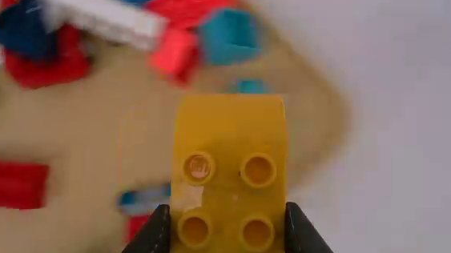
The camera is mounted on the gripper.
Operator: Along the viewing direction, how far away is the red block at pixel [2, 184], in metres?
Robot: 0.220 metres.
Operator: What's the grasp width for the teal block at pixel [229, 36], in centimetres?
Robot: 4.5 centimetres.
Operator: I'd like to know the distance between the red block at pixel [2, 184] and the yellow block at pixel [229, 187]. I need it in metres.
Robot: 0.208 metres.
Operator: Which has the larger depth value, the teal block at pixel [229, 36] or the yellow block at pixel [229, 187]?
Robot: The teal block.
